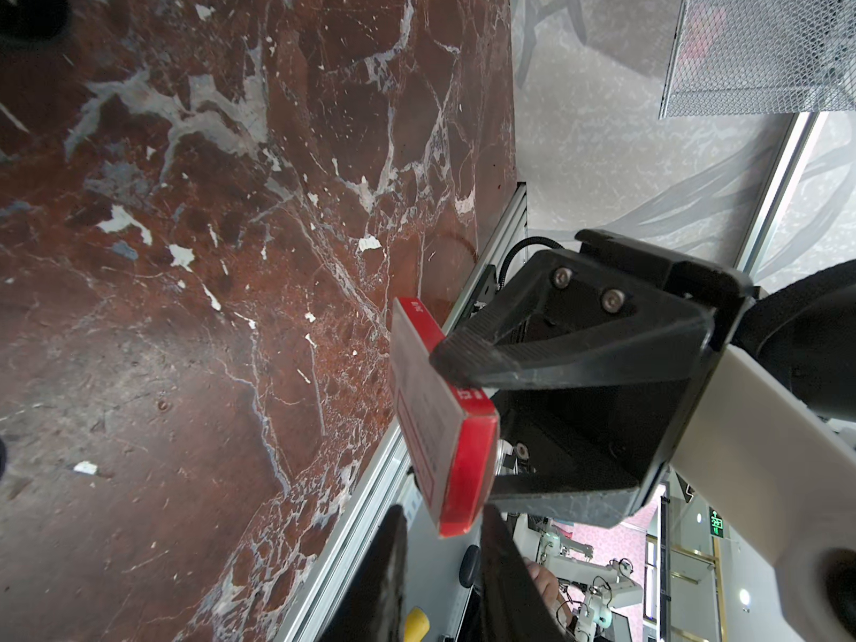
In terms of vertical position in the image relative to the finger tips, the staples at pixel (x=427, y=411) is further up.
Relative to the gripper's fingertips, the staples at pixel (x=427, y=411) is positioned 3 millimetres to the left, 20 millimetres up and 19 millimetres forward.
